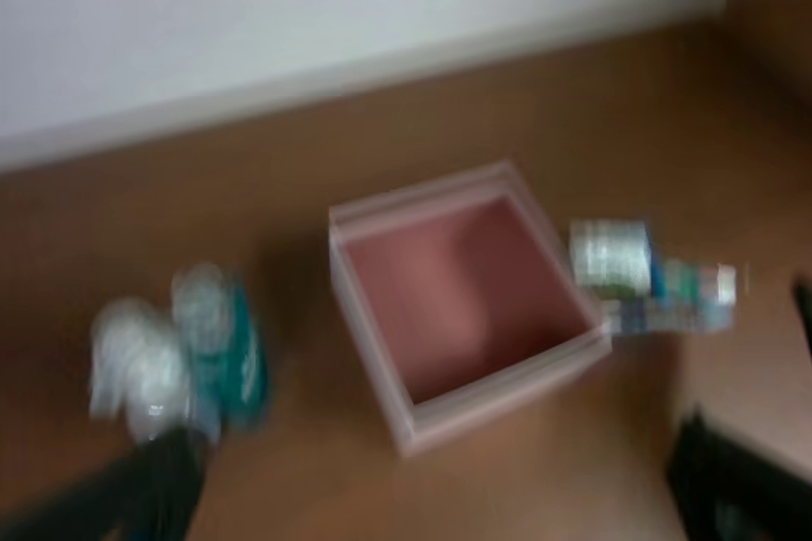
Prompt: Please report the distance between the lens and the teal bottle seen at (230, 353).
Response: Around 13.5 in

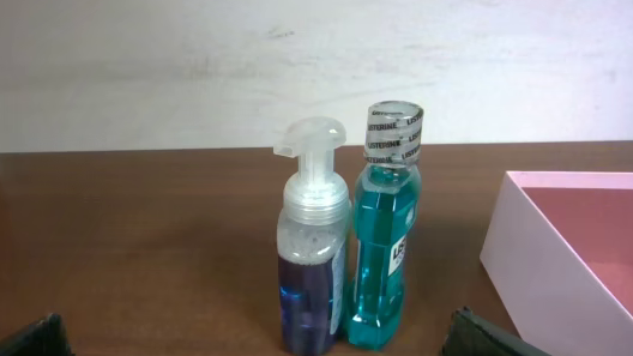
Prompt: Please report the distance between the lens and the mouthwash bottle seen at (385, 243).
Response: Around 9.5 in

